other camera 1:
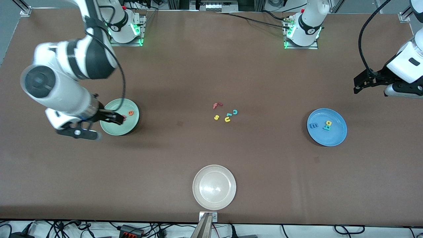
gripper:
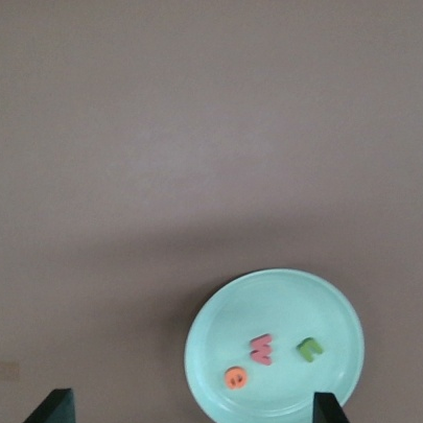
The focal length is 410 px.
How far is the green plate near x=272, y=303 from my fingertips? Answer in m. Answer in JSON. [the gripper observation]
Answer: {"estimate_m": 0.299}
